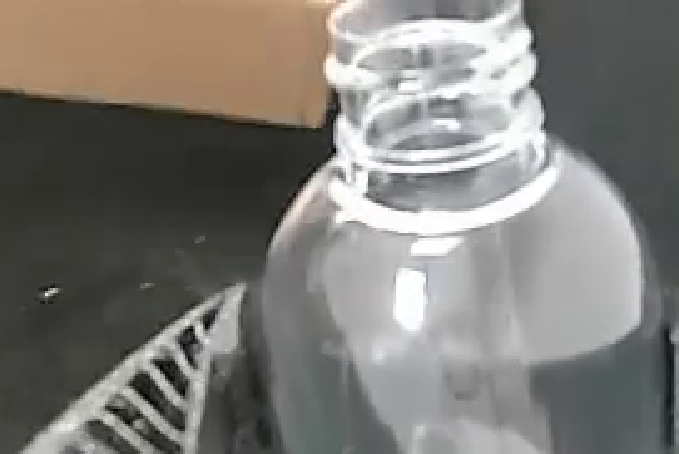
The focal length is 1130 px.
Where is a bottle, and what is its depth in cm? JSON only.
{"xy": [467, 362], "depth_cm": 10.8}
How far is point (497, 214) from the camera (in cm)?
10.7
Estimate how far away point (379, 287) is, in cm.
10.9
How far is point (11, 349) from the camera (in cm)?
24.1
